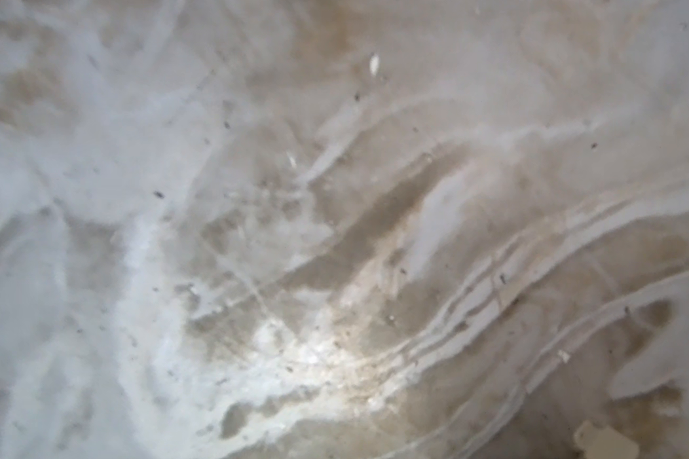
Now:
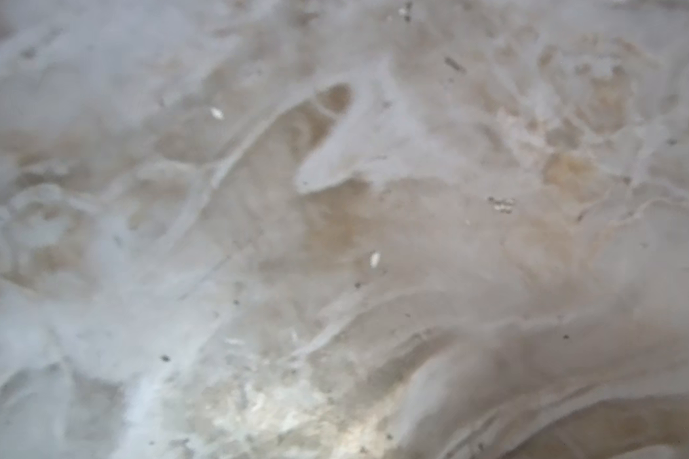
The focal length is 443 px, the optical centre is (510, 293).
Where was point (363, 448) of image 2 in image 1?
[376, 286]
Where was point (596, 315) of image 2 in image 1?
[628, 117]
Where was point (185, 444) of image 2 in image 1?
[190, 290]
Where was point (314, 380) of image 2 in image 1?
[318, 211]
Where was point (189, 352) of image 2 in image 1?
[183, 186]
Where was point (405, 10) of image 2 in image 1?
out of view
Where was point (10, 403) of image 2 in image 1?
[7, 252]
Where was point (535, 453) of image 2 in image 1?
[562, 283]
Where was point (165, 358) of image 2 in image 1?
[159, 194]
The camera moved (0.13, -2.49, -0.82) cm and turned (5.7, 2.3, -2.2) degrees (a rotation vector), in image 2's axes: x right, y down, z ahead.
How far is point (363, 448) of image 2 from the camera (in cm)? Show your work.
Same point in image 1: (376, 286)
Lens distortion: small, but non-square pixels can throw off triangulation
Depth ~ 9.5 cm
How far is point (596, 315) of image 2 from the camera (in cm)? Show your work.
Same point in image 1: (628, 117)
Lens distortion: small, but non-square pixels can throw off triangulation
Depth ~ 9.1 cm
